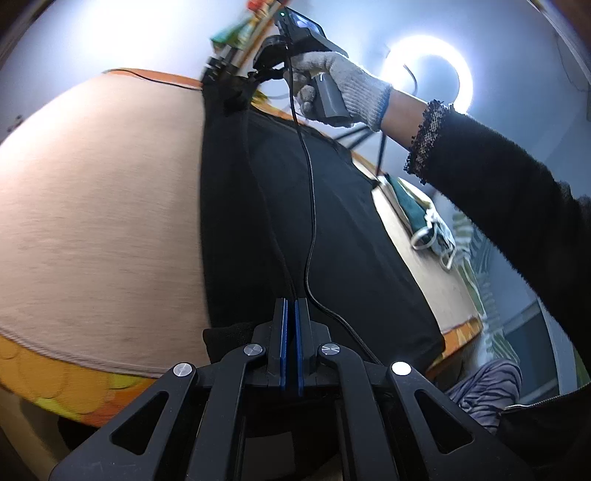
For the point at (245, 71) versus the black garment at (333, 228), the deeper object is the point at (245, 71).
The difference in camera distance, the tan blanket at (99, 222) minus the point at (112, 352), is 3.6 centimetres.
Of the point at (260, 168) and the point at (331, 147), the more remote from the camera is the point at (331, 147).
Between the point at (393, 281) and the point at (118, 199), the nearer to the camera turns out to be the point at (118, 199).
